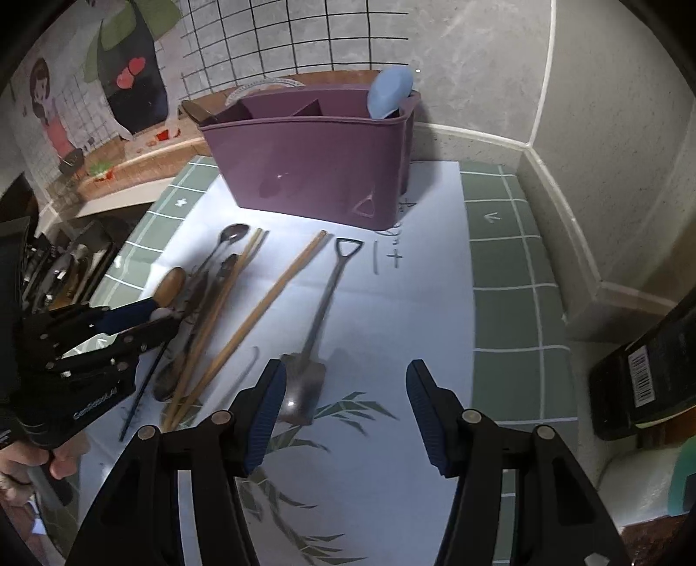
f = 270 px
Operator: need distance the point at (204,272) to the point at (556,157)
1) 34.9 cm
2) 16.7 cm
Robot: 1
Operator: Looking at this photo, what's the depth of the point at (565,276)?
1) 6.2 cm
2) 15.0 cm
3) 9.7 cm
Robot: 2
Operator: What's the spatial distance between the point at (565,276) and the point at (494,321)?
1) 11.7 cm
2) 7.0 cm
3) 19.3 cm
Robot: 2
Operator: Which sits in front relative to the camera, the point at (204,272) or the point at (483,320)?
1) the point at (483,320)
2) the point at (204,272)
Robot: 1
